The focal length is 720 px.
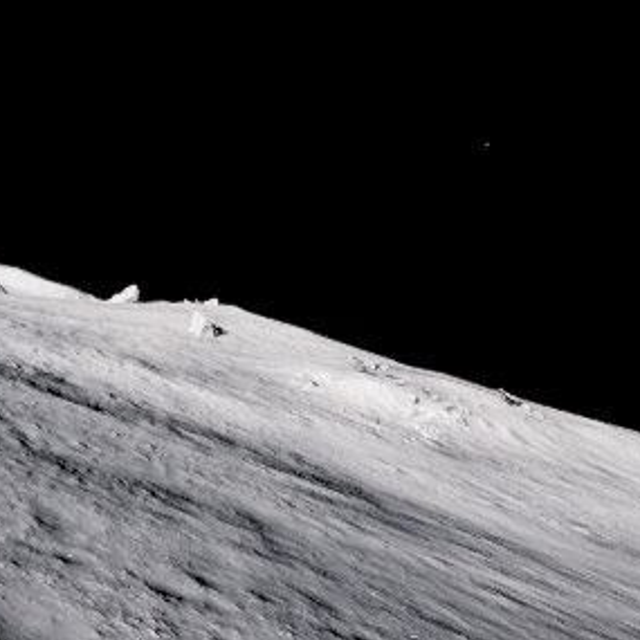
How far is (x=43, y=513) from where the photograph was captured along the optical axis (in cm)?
995

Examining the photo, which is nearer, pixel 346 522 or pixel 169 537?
pixel 169 537

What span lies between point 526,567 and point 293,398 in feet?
94.2

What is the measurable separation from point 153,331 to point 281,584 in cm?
6243

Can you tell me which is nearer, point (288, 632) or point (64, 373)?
point (288, 632)

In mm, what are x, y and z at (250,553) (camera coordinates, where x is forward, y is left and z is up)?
(11882, 1215, -4042)

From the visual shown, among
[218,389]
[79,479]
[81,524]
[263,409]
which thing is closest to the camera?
[81,524]

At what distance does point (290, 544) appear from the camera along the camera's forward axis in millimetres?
13666

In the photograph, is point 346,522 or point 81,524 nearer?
point 81,524

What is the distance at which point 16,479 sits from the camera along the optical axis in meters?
11.3

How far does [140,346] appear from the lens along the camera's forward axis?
5619 cm

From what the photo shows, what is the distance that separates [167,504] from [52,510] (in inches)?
136

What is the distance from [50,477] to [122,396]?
20.1m

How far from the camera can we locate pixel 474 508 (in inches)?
1269

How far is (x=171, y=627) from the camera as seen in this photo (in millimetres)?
7390

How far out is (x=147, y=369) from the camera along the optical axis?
44.6 m

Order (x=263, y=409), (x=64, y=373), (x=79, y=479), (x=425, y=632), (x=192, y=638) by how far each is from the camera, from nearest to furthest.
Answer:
(x=192, y=638), (x=425, y=632), (x=79, y=479), (x=64, y=373), (x=263, y=409)

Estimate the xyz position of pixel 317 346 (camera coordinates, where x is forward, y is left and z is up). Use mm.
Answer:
(77021, 786, -3321)

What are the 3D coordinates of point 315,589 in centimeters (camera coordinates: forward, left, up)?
(1107, 10, -431)

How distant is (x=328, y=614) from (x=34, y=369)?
83.1 ft

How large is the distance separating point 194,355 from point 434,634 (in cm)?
4878

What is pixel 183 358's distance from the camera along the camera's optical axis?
55391 mm

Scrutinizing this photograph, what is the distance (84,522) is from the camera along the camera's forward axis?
1023 cm
